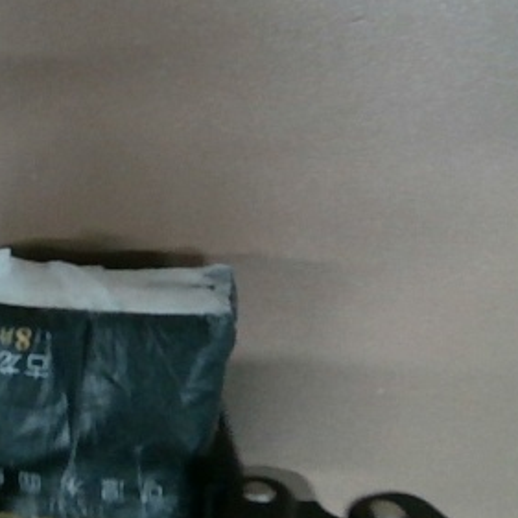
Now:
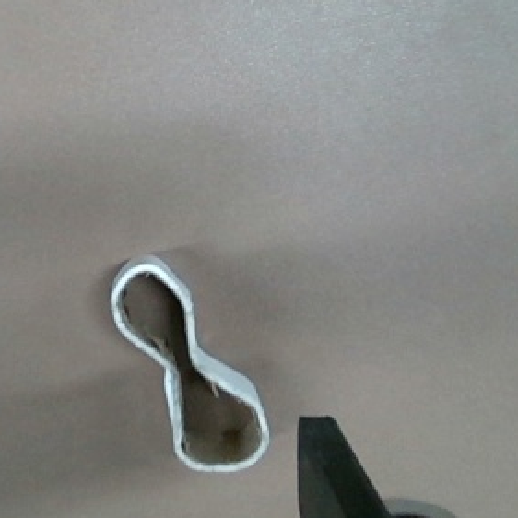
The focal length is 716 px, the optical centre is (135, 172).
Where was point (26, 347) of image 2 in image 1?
out of view
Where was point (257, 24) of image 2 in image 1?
out of view
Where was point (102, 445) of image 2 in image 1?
out of view
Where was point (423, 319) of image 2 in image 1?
out of view
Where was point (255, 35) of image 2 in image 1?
out of view
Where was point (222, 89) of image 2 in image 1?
out of view
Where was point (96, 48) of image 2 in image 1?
out of view
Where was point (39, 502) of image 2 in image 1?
out of view
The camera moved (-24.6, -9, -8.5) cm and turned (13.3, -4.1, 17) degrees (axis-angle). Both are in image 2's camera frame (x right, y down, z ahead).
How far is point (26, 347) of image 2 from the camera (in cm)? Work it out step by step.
Match in image 1: out of view, so can't triangulate
Depth ≈ 22.4 cm
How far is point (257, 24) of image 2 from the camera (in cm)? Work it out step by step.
Match in image 1: out of view, so can't triangulate
Depth ≈ 21.1 cm
